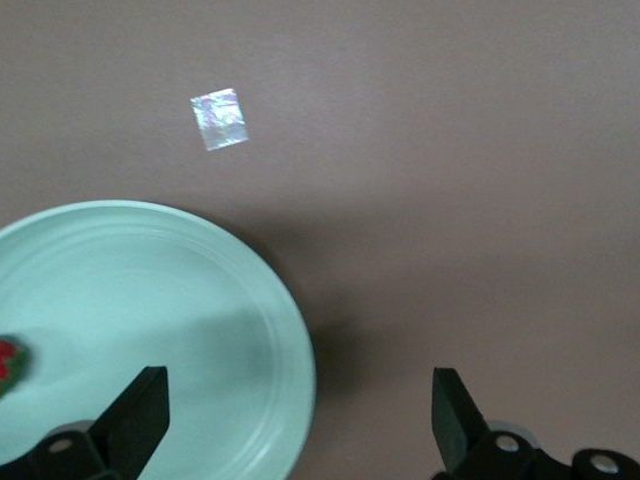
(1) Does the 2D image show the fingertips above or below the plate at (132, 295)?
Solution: Below.
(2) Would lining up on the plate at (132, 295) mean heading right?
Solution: No.
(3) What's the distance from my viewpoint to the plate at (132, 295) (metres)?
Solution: 0.245
